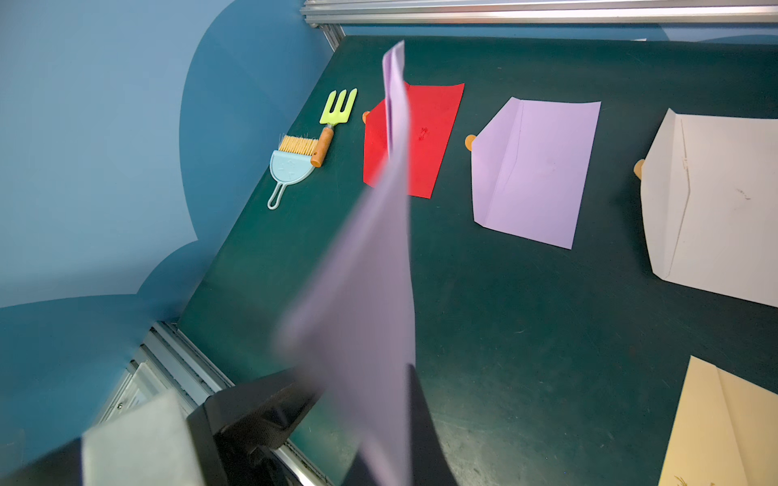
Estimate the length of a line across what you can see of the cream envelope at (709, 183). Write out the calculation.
Actual span ≈ 22.1 cm
Edges: (709, 116), (709, 290)
Span in the image = 290 − 116 = 174 px
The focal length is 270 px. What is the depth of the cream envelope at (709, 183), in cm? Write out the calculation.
Distance = focal length × actual span ÷ span in the image = 270 × 22.1 ÷ 174 = 34.3 cm
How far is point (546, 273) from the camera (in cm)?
35.5
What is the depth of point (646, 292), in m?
0.315
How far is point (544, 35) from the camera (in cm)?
48.5
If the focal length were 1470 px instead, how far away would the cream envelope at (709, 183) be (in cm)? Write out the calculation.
Distance = focal length × actual span ÷ span in the image = 1470 × 22.1 ÷ 174 = 186.7 cm
